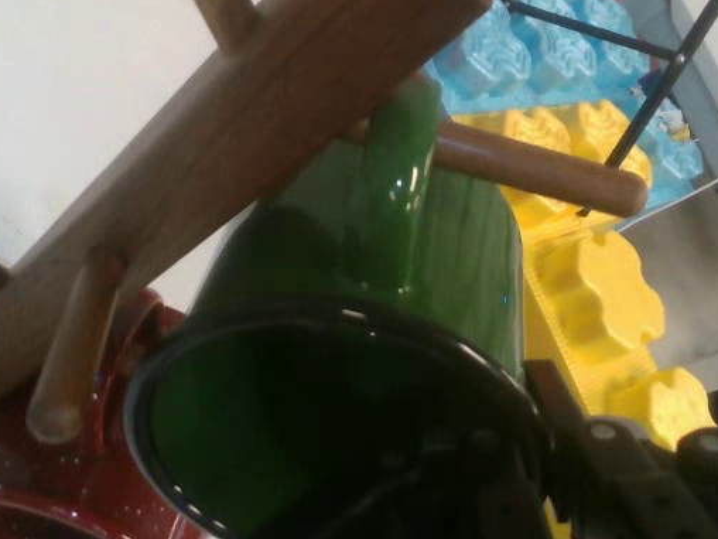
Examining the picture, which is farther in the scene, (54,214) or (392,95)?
(54,214)

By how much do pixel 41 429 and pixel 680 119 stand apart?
49.09 inches

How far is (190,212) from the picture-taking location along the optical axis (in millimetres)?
190

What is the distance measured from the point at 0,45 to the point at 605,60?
88.9cm

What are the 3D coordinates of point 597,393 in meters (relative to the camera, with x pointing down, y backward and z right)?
(0.127, -0.873, 0.243)

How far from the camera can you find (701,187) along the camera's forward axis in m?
1.290

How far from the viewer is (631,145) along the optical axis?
98.1 cm

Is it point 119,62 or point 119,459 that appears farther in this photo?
point 119,62

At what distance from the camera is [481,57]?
0.943 meters

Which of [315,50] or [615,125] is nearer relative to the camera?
[315,50]

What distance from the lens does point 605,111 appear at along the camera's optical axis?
3.605ft

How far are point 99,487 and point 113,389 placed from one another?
1.16 inches

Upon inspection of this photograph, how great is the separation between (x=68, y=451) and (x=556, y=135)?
812mm

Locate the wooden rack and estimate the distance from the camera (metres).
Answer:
(265,112), 0.163 metres

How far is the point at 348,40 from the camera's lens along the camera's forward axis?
0.146 meters

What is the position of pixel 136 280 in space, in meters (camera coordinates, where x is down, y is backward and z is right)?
(0.003, -0.216, -0.056)

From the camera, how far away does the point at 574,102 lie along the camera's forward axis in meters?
1.080

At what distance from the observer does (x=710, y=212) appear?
2506 mm
